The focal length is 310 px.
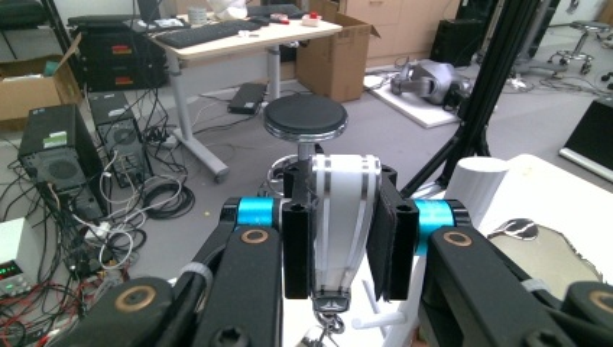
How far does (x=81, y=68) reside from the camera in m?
2.242

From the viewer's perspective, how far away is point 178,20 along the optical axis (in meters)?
1.371

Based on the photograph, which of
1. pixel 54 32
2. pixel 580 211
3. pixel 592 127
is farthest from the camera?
pixel 54 32

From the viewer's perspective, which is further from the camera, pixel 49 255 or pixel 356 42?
pixel 356 42

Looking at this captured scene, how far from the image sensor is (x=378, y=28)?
287.9 cm

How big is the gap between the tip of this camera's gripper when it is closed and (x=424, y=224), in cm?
4.0

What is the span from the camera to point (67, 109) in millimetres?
1315

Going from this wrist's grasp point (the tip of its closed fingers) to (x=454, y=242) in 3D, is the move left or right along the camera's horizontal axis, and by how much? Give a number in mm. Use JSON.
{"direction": "right", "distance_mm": 23}

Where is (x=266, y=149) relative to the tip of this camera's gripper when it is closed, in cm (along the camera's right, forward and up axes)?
(-23.8, 168.6, 14.3)

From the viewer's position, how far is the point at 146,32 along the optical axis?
122.7 cm

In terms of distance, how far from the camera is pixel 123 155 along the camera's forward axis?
4.482 feet

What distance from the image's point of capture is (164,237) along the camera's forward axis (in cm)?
125.5

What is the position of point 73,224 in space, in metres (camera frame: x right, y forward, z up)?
(-0.896, 1.193, -0.197)

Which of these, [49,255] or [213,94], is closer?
[49,255]

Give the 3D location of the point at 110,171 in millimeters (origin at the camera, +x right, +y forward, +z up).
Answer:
(-858, 1364, 9)

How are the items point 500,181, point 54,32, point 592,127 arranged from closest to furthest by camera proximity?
1. point 500,181
2. point 592,127
3. point 54,32

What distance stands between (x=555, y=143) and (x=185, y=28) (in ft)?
7.472

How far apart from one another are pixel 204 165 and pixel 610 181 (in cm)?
216.2

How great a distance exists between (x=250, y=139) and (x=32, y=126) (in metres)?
0.992

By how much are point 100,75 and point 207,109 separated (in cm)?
88.6

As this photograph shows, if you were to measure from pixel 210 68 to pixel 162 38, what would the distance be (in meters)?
0.515

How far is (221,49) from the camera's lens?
1170 mm

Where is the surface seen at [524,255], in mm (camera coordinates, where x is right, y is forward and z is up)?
(212, 304, -80)

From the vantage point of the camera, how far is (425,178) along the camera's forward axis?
4.844 feet

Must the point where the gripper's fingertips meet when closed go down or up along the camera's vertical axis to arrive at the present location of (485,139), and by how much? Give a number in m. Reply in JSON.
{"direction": "up", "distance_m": 0.158}

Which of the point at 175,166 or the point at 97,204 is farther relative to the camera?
the point at 175,166

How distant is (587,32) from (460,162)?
451.3 centimetres
